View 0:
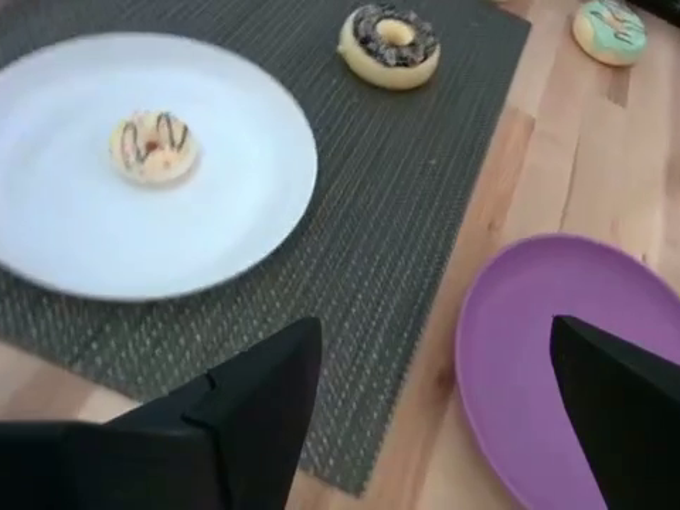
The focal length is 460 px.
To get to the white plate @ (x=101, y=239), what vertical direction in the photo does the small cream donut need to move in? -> down
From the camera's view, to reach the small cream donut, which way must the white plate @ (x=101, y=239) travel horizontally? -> right
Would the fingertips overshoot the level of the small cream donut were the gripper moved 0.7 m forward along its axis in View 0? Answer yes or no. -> yes
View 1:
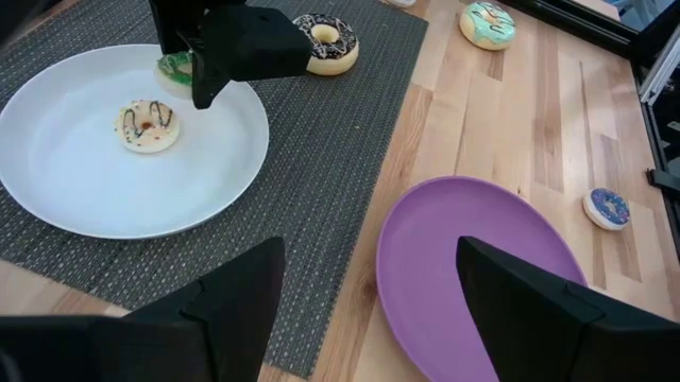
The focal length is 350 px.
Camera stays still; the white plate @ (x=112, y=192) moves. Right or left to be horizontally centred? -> right
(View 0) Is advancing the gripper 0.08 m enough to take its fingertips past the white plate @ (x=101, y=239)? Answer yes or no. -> no
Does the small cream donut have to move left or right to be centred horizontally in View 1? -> right
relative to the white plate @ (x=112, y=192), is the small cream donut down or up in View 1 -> up
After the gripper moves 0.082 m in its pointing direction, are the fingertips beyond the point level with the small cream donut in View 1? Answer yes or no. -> no
